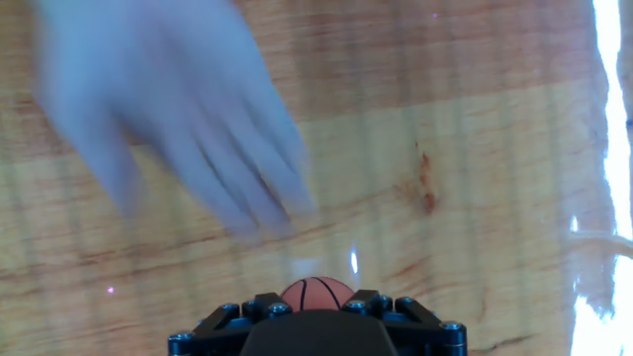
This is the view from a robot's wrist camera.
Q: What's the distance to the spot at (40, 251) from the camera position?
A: 0.364 m
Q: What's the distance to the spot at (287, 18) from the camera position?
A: 0.355 m
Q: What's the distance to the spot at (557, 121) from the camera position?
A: 0.382 m
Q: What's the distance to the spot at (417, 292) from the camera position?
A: 0.392 m
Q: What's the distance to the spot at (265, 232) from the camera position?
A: 0.376 m
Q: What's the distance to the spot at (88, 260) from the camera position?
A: 0.368 m
